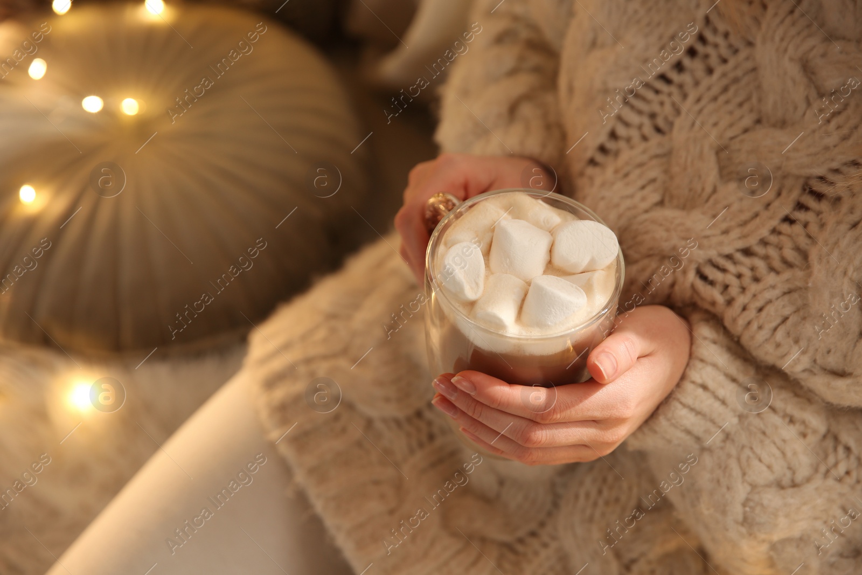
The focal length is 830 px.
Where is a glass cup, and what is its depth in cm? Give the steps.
Position in the image: (505, 346)
Endpoints: (428, 305), (598, 341)
Size in pixels = √((598 − 428)² + (341 − 305)²) = 174 px
True size ≈ 8.1 cm
Depth = focal length × true size ÷ size in pixels = 830 × 8.1 ÷ 174 = 38.6 cm
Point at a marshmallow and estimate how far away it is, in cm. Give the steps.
Position in the image: (583, 247)
Endpoints: (551, 248), (618, 244)
Size in pixels = √((618 − 551)² + (248 − 244)²) = 67 px
True size ≈ 3.0 cm
Depth = focal length × true size ÷ size in pixels = 830 × 3.0 ÷ 67 = 37.2 cm
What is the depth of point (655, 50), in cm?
45.9
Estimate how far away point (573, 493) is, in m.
0.490
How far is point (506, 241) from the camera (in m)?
0.364
